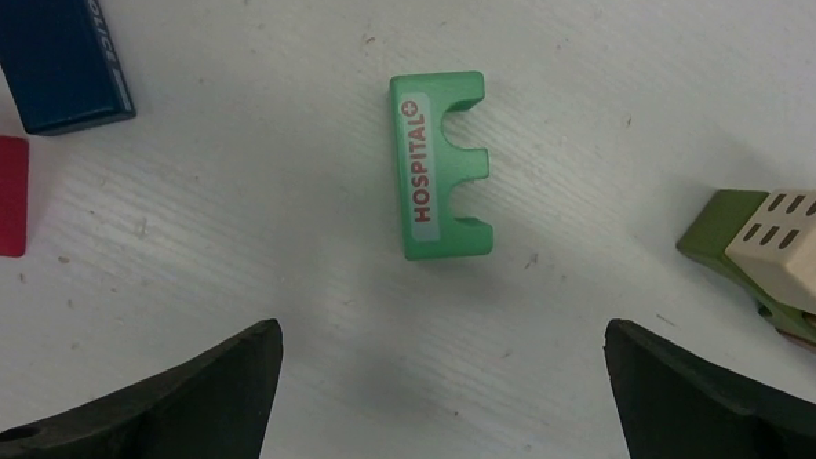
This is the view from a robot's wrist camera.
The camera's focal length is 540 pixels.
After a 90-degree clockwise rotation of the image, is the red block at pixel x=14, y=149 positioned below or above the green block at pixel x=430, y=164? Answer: Above.
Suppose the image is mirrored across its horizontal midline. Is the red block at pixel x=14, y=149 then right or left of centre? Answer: Left.
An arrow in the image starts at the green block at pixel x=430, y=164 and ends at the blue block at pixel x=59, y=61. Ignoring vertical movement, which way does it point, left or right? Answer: Left.
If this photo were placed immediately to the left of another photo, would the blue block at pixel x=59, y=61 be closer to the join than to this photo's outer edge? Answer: No.
